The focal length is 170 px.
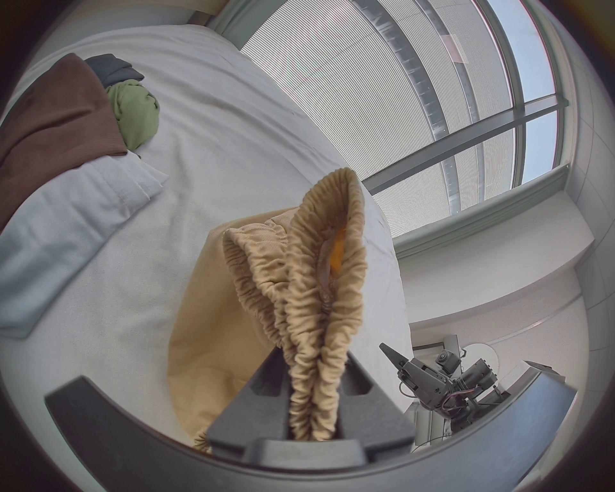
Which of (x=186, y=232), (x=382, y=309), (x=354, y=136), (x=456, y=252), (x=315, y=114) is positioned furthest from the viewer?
(x=456, y=252)

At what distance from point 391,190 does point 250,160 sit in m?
1.30

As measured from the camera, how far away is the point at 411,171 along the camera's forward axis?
109.8 centimetres

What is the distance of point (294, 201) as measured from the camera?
38.3cm

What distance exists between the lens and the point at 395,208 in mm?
1415

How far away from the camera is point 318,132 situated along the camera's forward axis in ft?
2.67

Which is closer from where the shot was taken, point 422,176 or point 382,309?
point 382,309

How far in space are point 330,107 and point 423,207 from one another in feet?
3.91

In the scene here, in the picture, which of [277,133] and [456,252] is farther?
[456,252]

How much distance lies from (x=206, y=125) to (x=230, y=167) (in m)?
0.11

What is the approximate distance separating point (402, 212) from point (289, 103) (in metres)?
1.33

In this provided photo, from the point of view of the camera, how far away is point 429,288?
1.56 m

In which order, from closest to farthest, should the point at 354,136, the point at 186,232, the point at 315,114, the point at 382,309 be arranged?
the point at 186,232, the point at 382,309, the point at 315,114, the point at 354,136

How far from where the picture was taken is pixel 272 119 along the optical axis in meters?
0.45

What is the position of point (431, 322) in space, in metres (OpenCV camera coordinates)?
(1.453, 0.889, 1.553)

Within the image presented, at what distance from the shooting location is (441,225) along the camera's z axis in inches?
54.08

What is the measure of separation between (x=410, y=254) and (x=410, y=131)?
1307 millimetres

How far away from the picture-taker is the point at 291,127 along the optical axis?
0.55 metres

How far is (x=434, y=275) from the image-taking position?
1.56 m

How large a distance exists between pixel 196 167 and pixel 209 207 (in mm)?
73

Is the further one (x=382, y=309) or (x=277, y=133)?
(x=382, y=309)

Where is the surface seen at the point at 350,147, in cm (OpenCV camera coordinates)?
(32.5, -74.6, 111.1)

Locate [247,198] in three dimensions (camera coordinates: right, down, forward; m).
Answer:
(-0.105, -0.086, 0.278)
